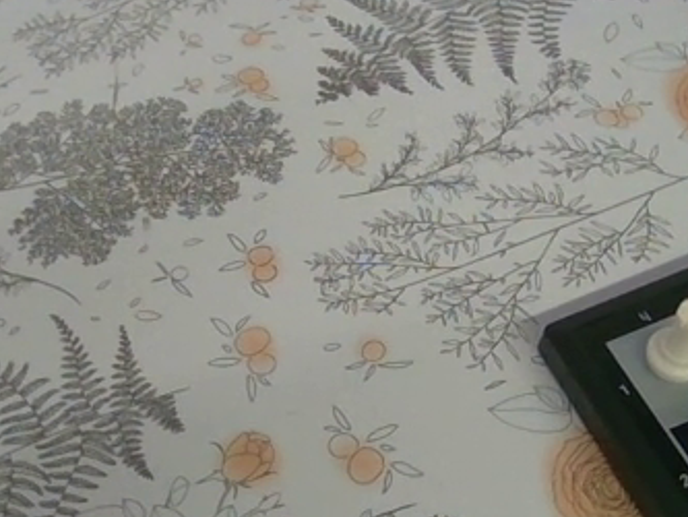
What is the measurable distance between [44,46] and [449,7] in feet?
0.616

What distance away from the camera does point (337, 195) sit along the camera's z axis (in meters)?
0.354

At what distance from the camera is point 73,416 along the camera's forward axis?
30.3cm

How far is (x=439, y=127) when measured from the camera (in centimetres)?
37.2

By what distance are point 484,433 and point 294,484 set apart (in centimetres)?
6.4

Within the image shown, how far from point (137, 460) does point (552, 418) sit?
0.138 meters

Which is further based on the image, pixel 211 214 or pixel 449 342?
pixel 211 214

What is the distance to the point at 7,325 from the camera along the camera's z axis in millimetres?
325

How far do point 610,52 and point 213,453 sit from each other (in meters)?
0.236

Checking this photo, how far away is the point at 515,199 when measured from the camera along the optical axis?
350 millimetres

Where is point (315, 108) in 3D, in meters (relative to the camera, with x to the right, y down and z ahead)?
(-0.013, -0.063, 0.380)

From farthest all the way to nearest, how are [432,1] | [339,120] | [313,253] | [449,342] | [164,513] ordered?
1. [432,1]
2. [339,120]
3. [313,253]
4. [449,342]
5. [164,513]

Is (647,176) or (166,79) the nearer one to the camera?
(647,176)

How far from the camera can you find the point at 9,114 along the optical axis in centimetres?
38.7

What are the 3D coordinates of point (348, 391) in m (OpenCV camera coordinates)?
(0.001, 0.045, 0.306)

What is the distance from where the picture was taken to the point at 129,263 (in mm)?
339

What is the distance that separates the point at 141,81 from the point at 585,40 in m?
0.193

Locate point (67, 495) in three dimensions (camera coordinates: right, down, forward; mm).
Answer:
(-92, 79, 287)

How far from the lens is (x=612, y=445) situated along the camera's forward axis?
28.1 centimetres

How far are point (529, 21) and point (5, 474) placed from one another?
0.939ft

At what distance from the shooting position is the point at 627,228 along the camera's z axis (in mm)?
340

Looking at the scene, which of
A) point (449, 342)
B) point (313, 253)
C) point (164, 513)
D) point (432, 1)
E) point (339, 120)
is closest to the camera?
point (164, 513)

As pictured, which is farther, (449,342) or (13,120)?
(13,120)
